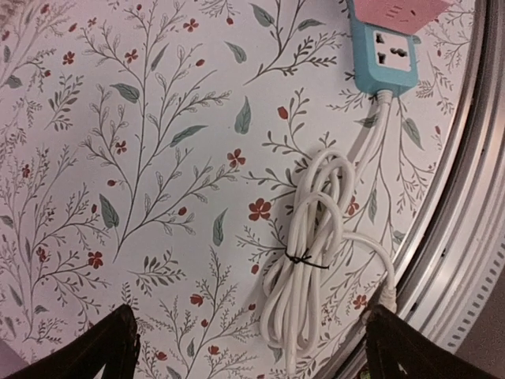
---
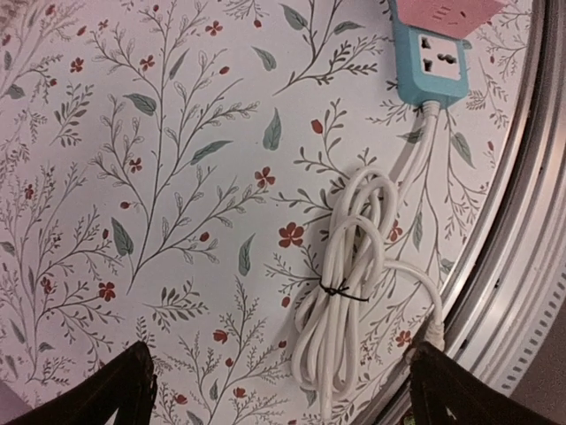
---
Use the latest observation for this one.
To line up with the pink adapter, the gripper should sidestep right.
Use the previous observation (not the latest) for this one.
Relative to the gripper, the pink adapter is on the right.
